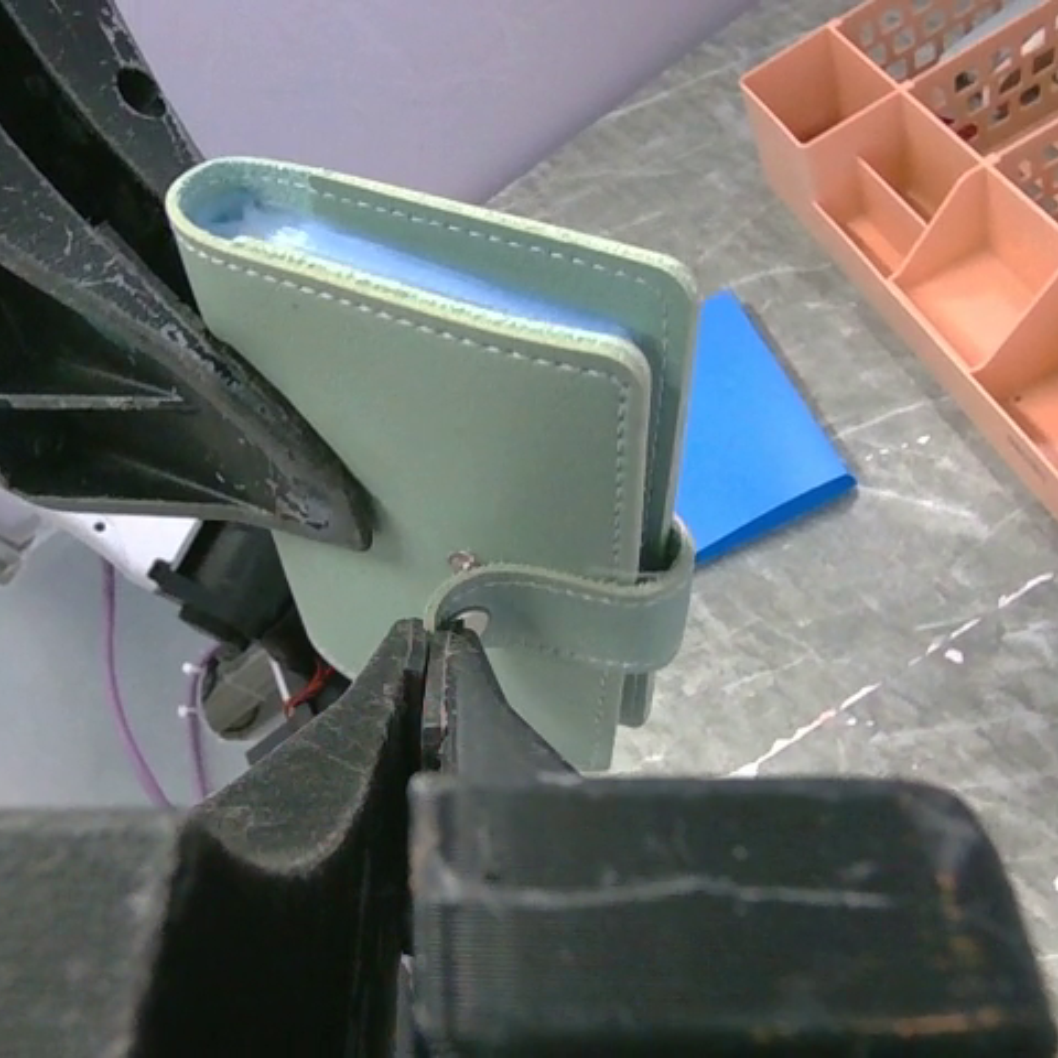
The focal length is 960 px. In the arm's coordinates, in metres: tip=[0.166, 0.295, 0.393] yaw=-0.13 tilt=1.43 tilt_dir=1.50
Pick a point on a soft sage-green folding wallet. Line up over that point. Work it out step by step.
Soft sage-green folding wallet: pixel (501, 417)
Going straight down, the gripper lands at: (799, 950)
Error right in the image ≈ 0.022 m (measured in the arm's xy plane; from this camera angle, the point appears left of the landing spot)
Error up in the image ≈ 0.019 m
Image right, in the arm's axes = (cos(yaw), sin(yaw)) = (cos(-0.13), sin(-0.13)) = (0.992, -0.130)
Image up, in the arm's axes = (-sin(yaw), cos(yaw)) = (0.130, 0.992)
Move = error right * image right + error up * image up = 0.022 * (0.992, -0.130) + 0.019 * (0.130, 0.992) = (0.024, 0.016) m
New position = tip + move = (0.166, 0.295) + (0.024, 0.016) = (0.190, 0.311) m
Distance to move = sqrt(0.024^2 + 0.016^2) = 0.029 m
Lined up to begin with (within 0.02 m)? 0.029 >= 0.02, so no
